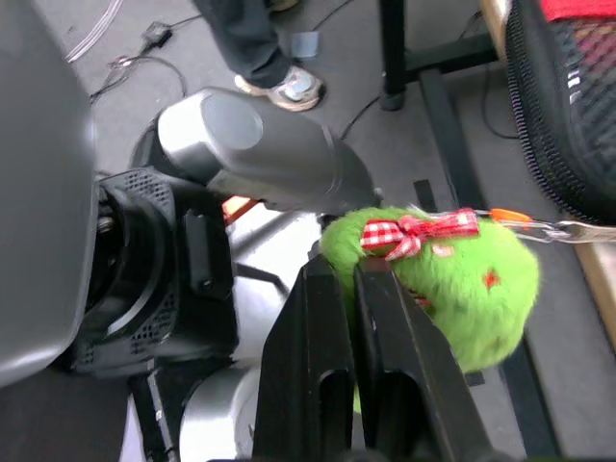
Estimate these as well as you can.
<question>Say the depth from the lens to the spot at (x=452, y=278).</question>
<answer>3.8 in.</answer>
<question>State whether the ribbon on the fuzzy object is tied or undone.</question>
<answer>The ribbon is tied in a bow.</answer>
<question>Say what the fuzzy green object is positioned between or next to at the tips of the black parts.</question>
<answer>The fuzzy green object is at the tips of the black gripper fingers.</answer>
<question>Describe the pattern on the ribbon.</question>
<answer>Red and white checks</answer>
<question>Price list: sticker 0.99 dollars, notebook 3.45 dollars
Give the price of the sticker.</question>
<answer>The sticker costs 0.99 dollars.</answer>
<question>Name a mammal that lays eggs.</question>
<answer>The platypus is a mammal that lays eggs.</answer>
